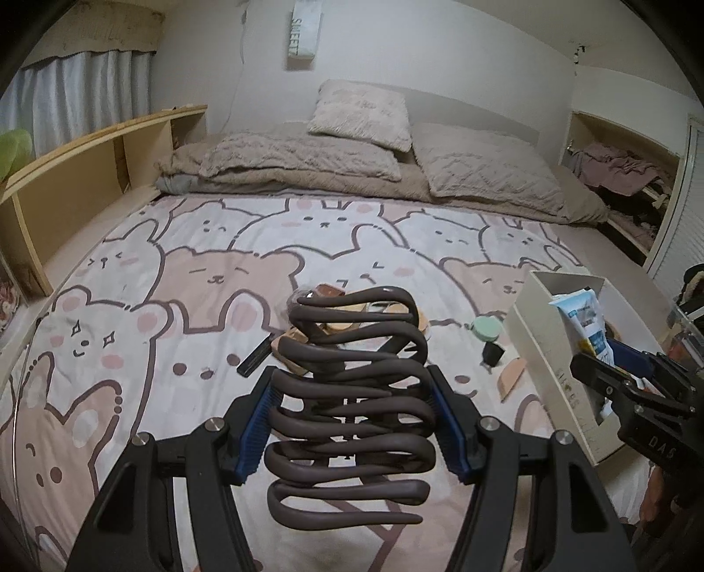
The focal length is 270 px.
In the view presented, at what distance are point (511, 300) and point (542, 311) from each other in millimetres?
159

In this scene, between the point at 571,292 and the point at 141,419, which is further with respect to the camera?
the point at 571,292

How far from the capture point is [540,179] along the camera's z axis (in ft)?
2.748

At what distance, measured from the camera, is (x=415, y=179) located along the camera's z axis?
2.752 feet

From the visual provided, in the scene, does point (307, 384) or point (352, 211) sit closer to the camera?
point (307, 384)

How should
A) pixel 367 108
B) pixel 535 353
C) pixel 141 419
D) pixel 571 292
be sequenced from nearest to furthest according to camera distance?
1. pixel 141 419
2. pixel 535 353
3. pixel 571 292
4. pixel 367 108

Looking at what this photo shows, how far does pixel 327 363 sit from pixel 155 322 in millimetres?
399

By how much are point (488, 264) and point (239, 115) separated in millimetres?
1191

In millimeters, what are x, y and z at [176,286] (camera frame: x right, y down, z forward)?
(-324, -30, 431)

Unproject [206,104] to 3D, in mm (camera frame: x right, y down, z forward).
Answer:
(-670, -925, 877)

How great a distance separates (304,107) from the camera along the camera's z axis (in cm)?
96.4

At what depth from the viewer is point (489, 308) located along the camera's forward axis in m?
0.457

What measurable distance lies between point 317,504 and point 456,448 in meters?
0.215

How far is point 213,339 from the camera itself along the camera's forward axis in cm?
35.7

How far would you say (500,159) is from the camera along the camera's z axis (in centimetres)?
84.7

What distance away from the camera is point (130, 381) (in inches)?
10.45

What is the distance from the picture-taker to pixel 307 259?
535 mm

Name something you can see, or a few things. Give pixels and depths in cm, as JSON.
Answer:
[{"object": "bed", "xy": [132, 308], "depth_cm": 36.5}]
